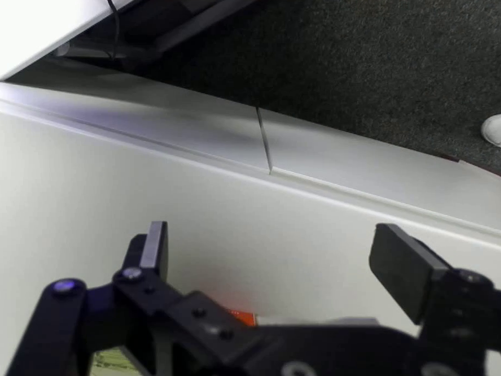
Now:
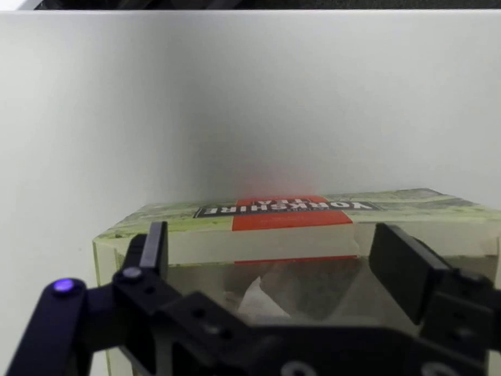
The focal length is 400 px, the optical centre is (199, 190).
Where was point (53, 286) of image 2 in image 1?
on the gripper
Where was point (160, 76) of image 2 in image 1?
[147, 200]
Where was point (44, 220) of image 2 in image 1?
[33, 280]
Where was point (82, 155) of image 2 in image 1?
[72, 241]
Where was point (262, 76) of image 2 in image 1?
[229, 220]
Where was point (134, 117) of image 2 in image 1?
[120, 224]
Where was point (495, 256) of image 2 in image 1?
out of view
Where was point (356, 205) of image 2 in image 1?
hidden
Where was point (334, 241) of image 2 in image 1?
out of view
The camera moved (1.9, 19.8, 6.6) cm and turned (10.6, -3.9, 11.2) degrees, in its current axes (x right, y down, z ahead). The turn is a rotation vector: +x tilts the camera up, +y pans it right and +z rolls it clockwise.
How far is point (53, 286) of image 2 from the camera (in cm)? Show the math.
In image 1: it moves with the camera, so can't triangulate
Depth by eye ≈ 10.6 cm
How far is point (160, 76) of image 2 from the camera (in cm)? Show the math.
In image 1: (147, 200)
Lens distortion: small
Without the rotation = (147, 200) rotated by (-10.6, 3.9, -11.2) degrees = (184, 282)
Disparity in y = 282 - 76 = 206 px
Pixels from centre = 282 - 190 = 92 px
Depth = (focal length × move down - pixels from centre × move ahead) / disparity = (400 × 19.8 - 92 × 6.6) / 206 = (7920 - 607.2) / 206 = 7312.8 / 206 = 35.5 cm
